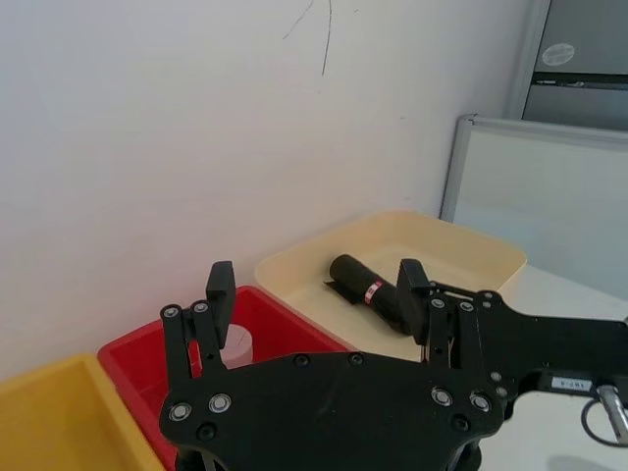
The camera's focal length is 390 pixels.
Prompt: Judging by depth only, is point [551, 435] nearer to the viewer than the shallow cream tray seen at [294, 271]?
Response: yes

